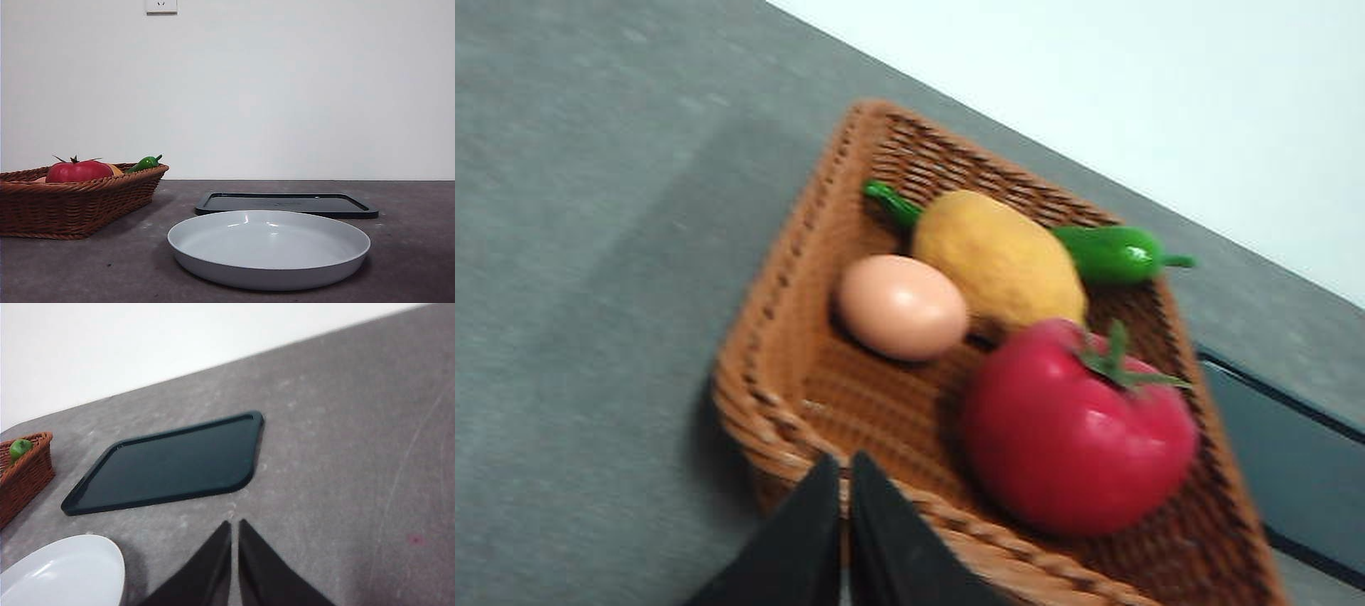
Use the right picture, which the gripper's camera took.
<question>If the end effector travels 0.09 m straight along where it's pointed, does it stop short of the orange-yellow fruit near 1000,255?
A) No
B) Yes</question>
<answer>B</answer>
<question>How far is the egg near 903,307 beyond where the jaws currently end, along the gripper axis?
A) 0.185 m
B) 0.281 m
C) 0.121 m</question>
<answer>A</answer>
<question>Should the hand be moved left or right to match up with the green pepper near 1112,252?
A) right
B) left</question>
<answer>A</answer>
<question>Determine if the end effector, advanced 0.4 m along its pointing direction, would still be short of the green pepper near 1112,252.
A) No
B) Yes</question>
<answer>A</answer>
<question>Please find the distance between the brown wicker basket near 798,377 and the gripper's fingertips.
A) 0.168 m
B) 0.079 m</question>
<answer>A</answer>
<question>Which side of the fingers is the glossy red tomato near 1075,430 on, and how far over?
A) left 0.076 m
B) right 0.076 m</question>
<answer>B</answer>
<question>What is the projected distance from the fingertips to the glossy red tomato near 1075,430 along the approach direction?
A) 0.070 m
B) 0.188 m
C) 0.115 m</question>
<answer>C</answer>
